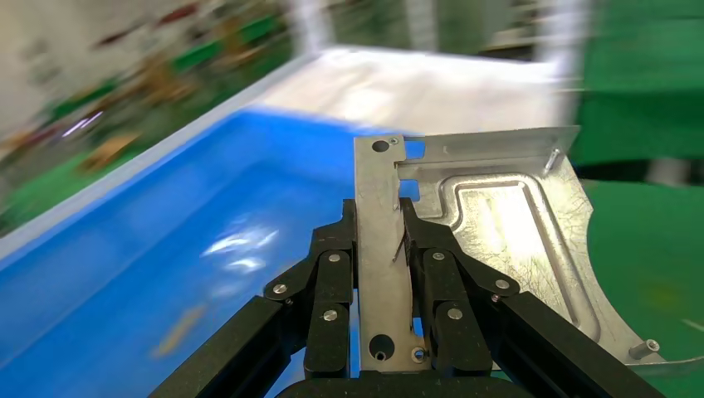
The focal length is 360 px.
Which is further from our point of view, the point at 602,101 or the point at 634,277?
the point at 602,101

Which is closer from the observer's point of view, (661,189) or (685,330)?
(685,330)

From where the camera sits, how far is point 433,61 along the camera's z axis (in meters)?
0.68

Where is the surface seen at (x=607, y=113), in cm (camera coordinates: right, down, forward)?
(82.1, -29.2, 115.6)

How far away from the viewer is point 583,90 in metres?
1.14

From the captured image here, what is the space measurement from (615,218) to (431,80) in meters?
0.43

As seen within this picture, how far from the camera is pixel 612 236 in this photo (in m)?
0.64

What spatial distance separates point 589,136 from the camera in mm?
1218

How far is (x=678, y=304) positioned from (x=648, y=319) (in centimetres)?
5.3

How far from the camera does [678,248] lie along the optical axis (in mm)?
590

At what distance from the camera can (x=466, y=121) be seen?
511 mm

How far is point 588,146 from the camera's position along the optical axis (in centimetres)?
124.1

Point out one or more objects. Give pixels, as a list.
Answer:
- blue tray (166, 249)

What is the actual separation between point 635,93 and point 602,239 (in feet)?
2.38

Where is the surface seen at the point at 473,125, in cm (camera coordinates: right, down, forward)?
(16.7, -10.8, 50.0)

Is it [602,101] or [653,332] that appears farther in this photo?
[602,101]

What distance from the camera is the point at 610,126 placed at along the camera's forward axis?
1.17 meters

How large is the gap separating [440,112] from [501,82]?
0.13 metres
